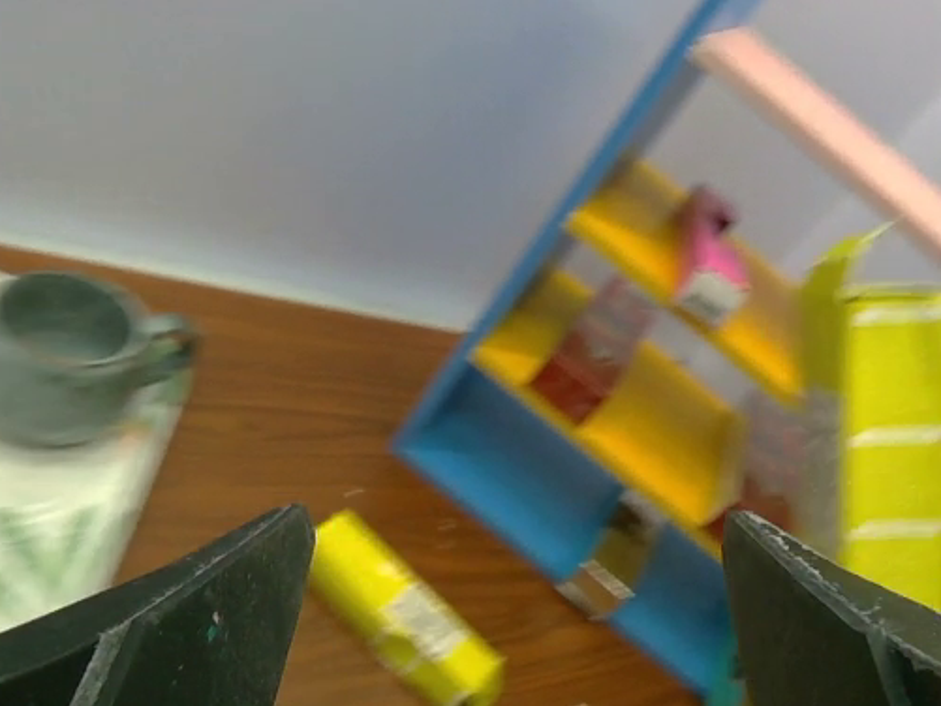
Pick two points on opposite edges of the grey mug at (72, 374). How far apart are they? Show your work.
Physical size ≈ 10.6 cm
Opposite edges: (49, 445), (103, 283)
Apparent size = sqrt((103 - 49)^2 + (445 - 283)^2) = 171 px
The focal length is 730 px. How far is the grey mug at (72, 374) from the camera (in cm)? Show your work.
Depth = focal length * physical size / apparent size = 730 * 10.6 / 171 = 45.3 cm
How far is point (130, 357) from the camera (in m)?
0.442
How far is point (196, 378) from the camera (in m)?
0.573
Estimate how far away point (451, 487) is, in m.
0.637
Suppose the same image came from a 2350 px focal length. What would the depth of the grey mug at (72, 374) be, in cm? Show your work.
Depth = focal length * physical size / apparent size = 2350 * 10.6 / 171 = 145.7 cm
